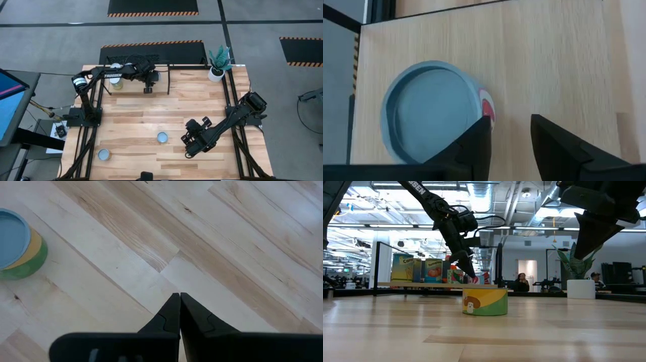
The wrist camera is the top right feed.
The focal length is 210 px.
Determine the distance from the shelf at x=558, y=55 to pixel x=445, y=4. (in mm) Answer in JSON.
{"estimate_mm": 148}
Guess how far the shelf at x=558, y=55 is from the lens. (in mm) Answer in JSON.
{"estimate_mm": 137}
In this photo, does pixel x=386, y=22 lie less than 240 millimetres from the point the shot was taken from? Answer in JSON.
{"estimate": true}
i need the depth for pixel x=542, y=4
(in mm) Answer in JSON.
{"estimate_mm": 146}
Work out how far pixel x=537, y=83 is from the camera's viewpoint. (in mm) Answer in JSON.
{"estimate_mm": 138}
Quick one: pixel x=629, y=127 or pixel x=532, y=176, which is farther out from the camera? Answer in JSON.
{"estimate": "pixel x=629, y=127"}
